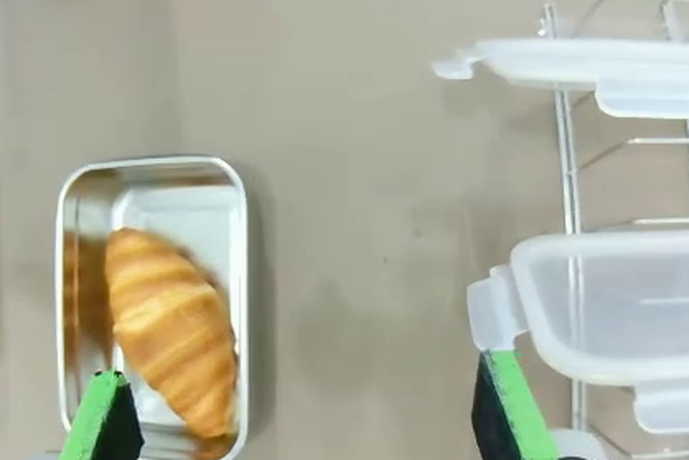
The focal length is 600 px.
### depth from camera for the bread at (172, 332)
35.2 cm

### i wonder if the bread at (172, 332) is wider than 5 cm
(yes/no)
yes

### How much does the bread at (172, 332) measure along its longest side?
11.7 cm

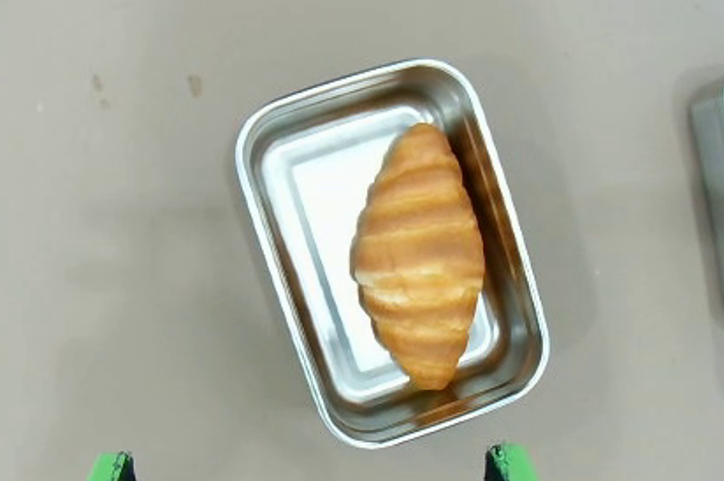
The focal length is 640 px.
### depth from camera for the container at (311, 148)
35.6 cm

### i wonder if the container at (311, 148) is wider than 30 cm
(yes/no)
no

### How much does the container at (311, 148) measure along its longest side?
19.0 cm

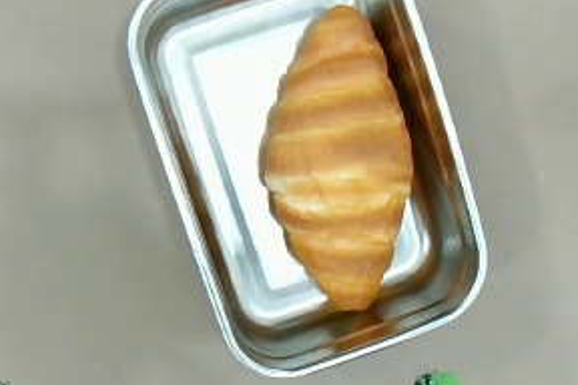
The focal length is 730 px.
### depth from camera for the container at (215, 35)
35.6 cm

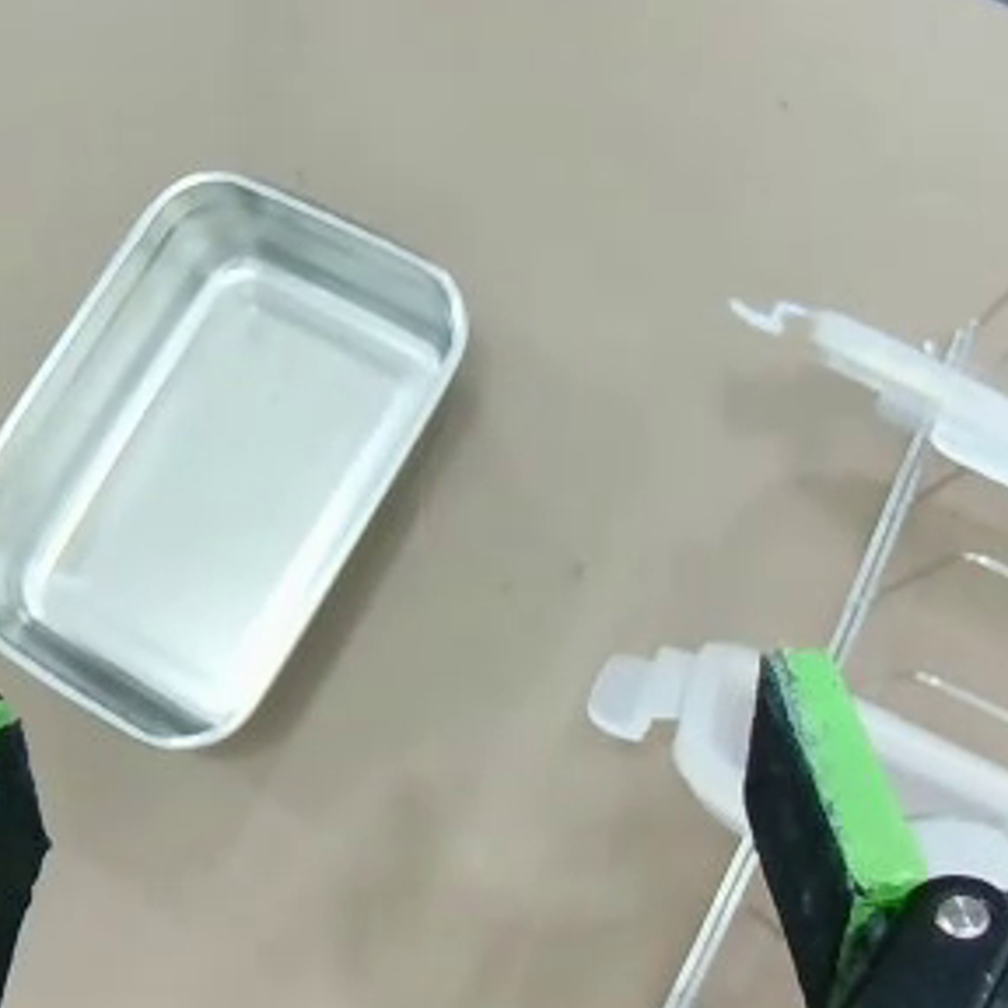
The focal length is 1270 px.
### depth from camera for the container at (152, 530)
46.9 cm

